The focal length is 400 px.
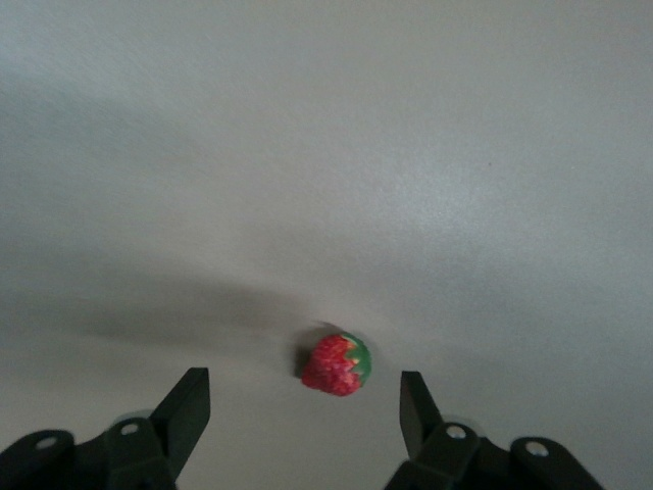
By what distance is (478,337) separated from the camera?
235 millimetres

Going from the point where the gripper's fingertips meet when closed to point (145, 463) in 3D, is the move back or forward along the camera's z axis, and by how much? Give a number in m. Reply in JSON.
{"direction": "back", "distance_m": 0.077}

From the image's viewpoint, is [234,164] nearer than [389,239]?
Yes

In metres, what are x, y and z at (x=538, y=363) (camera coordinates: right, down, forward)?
(0.131, 0.072, 0.247)

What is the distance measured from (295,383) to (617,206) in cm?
21.7

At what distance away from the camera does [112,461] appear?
9.3cm

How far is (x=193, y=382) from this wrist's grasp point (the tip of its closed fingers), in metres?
0.048

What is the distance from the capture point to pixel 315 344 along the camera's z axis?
0.714 feet

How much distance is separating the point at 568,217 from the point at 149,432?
0.236 meters

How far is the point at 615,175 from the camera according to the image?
0.230 m

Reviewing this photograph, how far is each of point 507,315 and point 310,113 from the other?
0.163 m

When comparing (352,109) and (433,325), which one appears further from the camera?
(433,325)

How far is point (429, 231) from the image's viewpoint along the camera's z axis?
0.217 metres

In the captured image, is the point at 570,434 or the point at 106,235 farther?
the point at 570,434

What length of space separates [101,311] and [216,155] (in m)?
0.097

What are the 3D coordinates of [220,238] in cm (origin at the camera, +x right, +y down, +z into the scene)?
(-5.5, -0.6, 19.9)

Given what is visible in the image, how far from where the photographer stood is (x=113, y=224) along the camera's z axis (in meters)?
0.189

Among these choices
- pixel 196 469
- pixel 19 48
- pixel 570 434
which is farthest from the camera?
pixel 570 434

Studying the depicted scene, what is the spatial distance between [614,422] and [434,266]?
179mm

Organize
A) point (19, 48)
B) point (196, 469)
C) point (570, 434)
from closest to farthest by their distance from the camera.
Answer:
point (19, 48)
point (196, 469)
point (570, 434)

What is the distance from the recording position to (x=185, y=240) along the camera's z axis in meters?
0.196

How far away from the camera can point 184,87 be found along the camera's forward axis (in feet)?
0.600

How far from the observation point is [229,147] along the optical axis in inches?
7.52

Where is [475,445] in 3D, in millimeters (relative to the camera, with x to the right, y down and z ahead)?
(39, 52, 104)

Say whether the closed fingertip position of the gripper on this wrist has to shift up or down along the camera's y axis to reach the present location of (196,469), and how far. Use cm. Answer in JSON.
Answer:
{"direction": "down", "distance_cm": 6.1}

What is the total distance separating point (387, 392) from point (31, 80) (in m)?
0.236

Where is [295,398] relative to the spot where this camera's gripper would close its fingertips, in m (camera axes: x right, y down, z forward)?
(-0.009, 0.022, 0.058)
